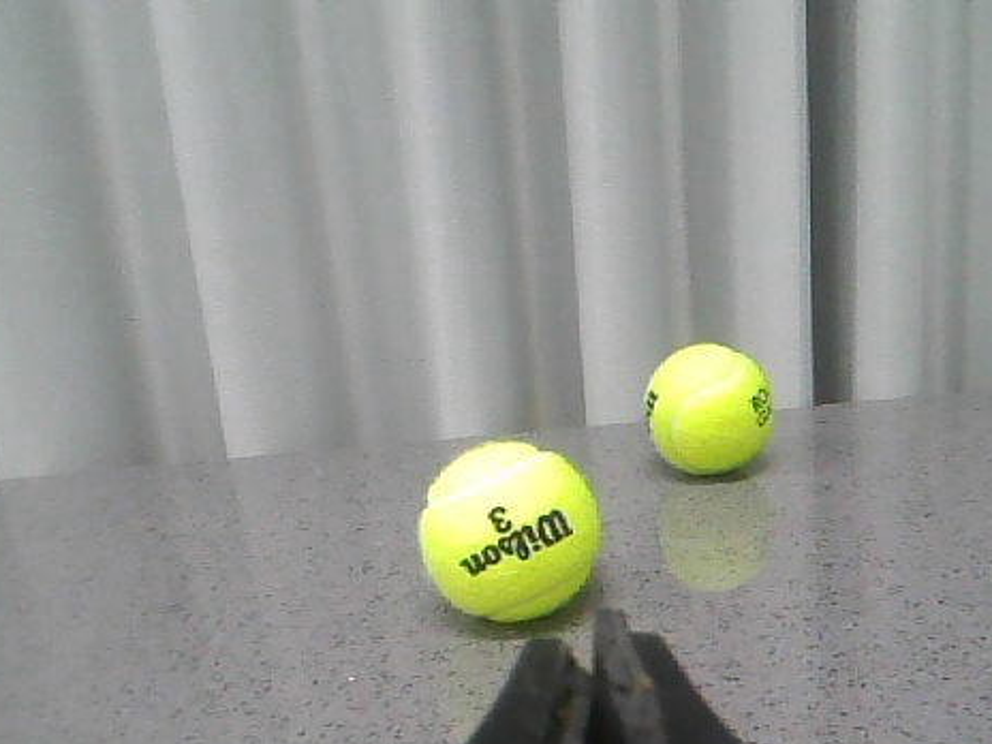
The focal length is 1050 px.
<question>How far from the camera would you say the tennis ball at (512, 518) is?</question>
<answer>364 mm</answer>
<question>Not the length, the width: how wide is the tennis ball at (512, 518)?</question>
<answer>63 mm</answer>
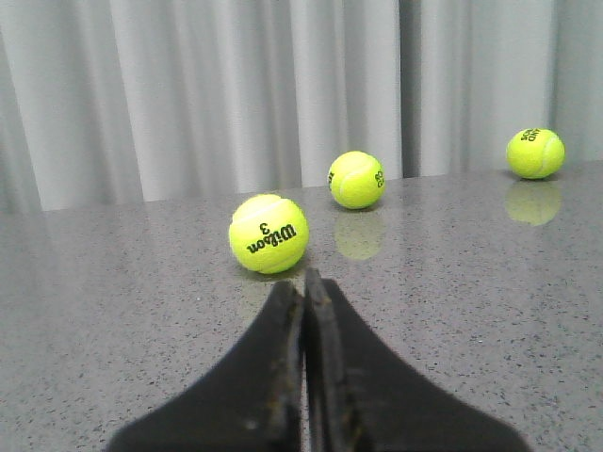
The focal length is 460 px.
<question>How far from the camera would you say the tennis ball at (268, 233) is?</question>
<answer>363 mm</answer>
